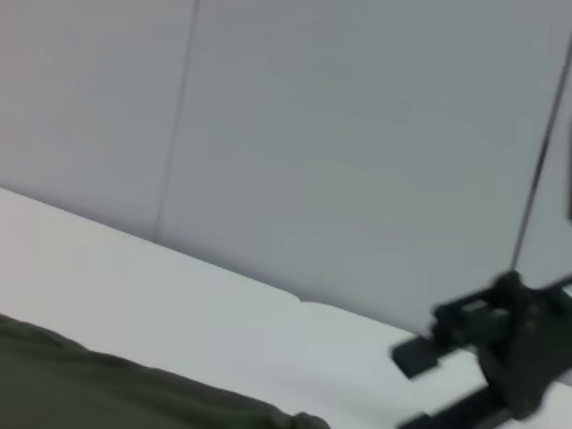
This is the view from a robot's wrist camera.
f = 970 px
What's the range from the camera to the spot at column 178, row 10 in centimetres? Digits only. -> 102.3
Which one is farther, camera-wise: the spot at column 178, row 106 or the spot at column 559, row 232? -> spot at column 178, row 106
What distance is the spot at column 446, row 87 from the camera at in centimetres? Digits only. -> 90.2
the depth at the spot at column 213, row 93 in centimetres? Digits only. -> 101.1
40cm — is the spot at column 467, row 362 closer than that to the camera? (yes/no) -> No.
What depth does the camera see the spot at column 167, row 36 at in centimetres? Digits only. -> 103.1
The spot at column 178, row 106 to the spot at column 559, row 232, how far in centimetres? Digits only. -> 41.4
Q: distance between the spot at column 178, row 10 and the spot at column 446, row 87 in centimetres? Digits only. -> 30.0
